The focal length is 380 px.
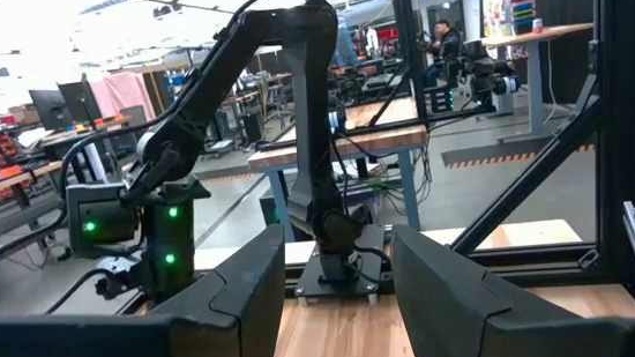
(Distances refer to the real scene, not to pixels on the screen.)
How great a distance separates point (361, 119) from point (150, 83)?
4577 millimetres

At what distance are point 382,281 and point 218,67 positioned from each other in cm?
36.7

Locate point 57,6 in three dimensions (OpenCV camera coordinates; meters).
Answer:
(-3.070, -2.028, 4.287)

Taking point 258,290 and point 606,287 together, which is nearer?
point 258,290

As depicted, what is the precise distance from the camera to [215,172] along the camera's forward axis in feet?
17.05

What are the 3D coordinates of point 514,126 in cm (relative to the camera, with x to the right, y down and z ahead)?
(221.9, -58.7, 425.5)

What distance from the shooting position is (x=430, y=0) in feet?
14.37

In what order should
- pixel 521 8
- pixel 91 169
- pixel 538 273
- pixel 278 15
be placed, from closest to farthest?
pixel 278 15 → pixel 538 273 → pixel 521 8 → pixel 91 169

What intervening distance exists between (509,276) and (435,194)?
250.2 cm

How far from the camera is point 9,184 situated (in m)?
3.00

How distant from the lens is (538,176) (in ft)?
1.48

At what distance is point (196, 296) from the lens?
63 millimetres

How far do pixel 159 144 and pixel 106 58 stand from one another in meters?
5.38

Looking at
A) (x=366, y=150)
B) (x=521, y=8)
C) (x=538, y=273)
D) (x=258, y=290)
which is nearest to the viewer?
(x=258, y=290)

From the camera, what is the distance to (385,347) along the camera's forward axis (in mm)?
455

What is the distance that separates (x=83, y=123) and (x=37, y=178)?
1.05m

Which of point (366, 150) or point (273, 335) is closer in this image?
point (273, 335)

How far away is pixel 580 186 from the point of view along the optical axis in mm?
2548

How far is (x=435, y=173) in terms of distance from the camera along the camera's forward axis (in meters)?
3.33

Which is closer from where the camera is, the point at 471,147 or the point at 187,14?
the point at 471,147

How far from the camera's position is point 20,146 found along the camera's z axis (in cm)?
354.8

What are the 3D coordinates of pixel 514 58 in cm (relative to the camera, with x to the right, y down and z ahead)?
(200.0, -122.2, 382.8)

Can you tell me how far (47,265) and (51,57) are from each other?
2.69m
